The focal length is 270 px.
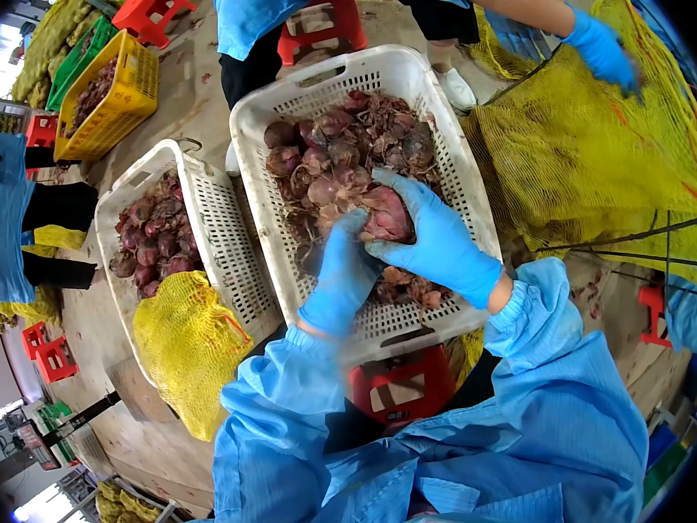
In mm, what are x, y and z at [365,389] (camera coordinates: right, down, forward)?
(50, 350, 675)

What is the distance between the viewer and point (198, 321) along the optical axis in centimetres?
47.0

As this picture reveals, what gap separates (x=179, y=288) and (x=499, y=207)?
75.5cm

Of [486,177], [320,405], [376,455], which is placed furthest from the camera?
[486,177]

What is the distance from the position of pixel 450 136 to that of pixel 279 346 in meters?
0.460

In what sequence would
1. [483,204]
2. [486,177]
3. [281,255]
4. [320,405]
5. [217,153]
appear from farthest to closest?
1. [217,153]
2. [486,177]
3. [281,255]
4. [483,204]
5. [320,405]

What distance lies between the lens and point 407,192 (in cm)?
27.0

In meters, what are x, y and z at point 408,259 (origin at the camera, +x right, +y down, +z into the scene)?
(0.061, -0.002, 0.269)

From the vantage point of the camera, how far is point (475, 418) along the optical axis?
34.3 cm

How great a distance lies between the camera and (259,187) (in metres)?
0.495

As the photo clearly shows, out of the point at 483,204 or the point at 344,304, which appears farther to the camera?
the point at 483,204

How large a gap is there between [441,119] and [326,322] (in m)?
0.429

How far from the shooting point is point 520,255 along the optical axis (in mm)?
707

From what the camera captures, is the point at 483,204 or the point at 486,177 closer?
the point at 483,204

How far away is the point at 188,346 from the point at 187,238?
0.861 feet

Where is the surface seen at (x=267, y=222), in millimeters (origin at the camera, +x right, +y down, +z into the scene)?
(-156, -76, 497)

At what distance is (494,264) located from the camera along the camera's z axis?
259mm

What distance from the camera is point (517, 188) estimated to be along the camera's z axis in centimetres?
48.8

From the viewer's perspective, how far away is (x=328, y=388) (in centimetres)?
27.7

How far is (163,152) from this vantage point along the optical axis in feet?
1.650

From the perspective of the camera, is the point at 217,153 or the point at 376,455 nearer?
the point at 376,455

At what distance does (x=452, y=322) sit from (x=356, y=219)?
35.2cm

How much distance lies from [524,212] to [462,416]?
0.443 meters
